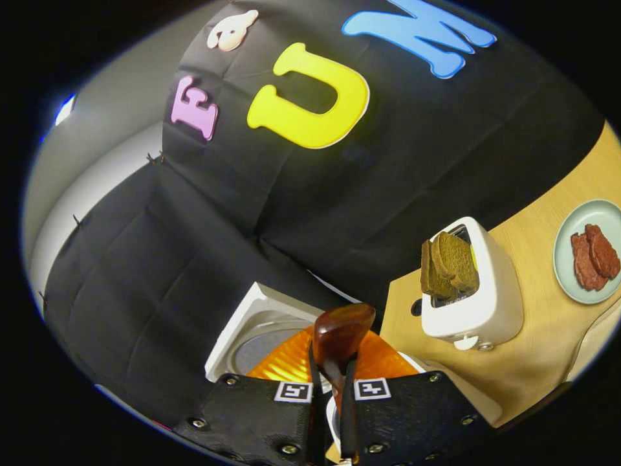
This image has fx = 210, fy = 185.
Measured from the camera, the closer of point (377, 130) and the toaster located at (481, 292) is the toaster located at (481, 292).
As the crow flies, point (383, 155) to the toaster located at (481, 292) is 37.4 centimeters.
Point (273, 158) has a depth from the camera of 55.4 centimeters.
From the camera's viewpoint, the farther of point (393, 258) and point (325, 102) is point (393, 258).
